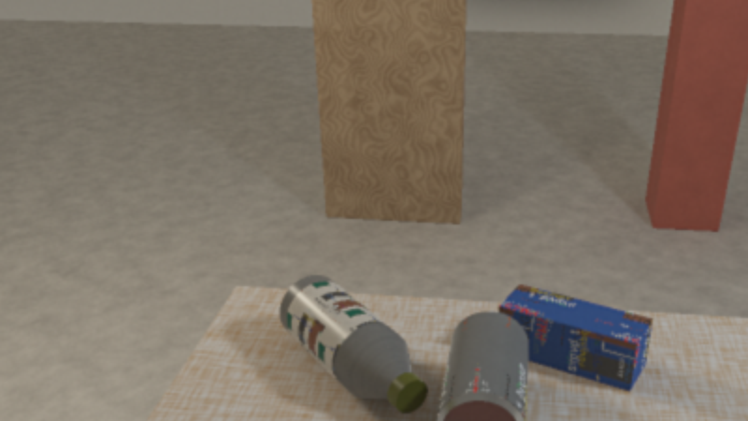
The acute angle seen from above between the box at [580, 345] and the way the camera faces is 57°.
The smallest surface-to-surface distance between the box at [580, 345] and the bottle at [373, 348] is 9 centimeters.
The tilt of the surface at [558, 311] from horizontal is 2°.
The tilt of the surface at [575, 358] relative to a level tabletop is 90°.
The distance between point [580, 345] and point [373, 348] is 18 centimeters.
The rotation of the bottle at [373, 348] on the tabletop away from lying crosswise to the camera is 58°.
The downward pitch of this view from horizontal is 24°.
